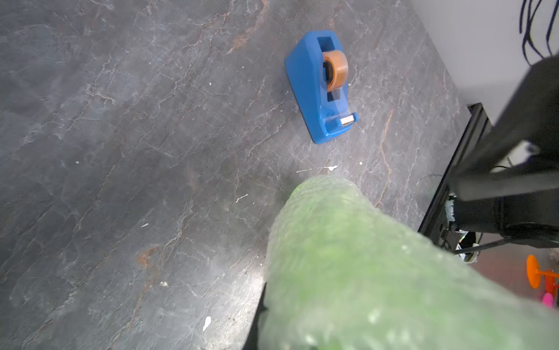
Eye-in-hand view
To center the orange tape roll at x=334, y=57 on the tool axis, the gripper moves 65 millimeters right and 101 millimeters up.
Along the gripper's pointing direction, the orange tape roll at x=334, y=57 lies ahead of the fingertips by 192 millimeters.
